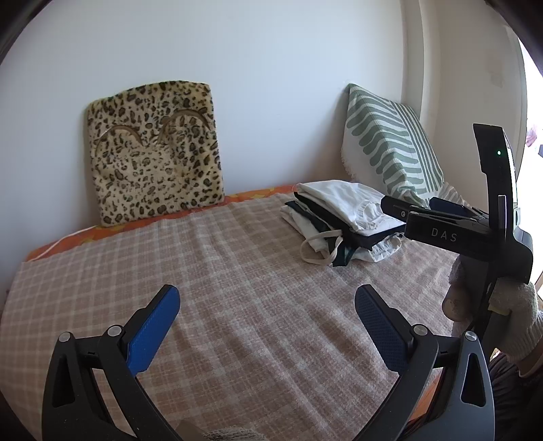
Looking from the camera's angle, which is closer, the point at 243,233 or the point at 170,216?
the point at 243,233

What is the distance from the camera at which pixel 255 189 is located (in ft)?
2.40

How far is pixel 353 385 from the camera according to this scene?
0.599ft

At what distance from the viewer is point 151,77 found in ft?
1.27

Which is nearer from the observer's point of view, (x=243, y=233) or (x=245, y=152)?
(x=243, y=233)

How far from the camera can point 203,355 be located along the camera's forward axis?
0.21 meters

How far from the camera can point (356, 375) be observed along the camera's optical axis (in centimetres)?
19.5

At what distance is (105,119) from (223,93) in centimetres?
34.2

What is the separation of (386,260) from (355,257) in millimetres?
82

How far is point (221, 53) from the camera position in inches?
17.24

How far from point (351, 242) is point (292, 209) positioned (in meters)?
0.16

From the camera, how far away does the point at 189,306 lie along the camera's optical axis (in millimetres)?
277

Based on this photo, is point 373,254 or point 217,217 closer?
point 373,254

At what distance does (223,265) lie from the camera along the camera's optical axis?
35.7 cm

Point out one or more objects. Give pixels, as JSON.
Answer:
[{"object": "pale knit glove", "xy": [525, 318]}]

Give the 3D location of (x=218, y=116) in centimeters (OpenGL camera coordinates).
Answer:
(-14.6, 32.4, -54.5)

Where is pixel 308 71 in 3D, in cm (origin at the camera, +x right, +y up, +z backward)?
(14.5, 54.7, -58.3)

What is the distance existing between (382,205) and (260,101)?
1.846 feet
